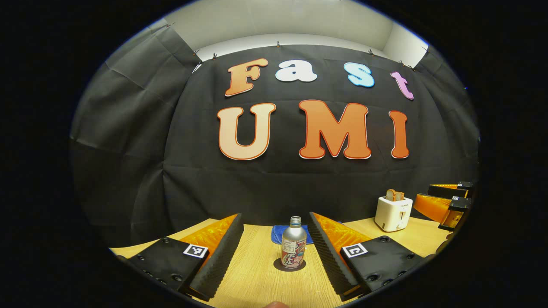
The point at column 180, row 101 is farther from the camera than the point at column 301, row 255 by 469 mm.
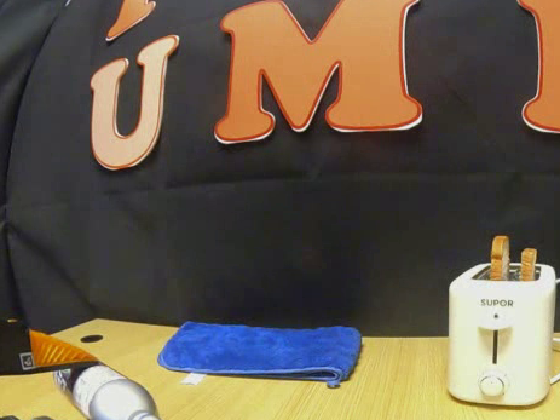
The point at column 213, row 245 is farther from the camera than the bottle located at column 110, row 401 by 463 mm.
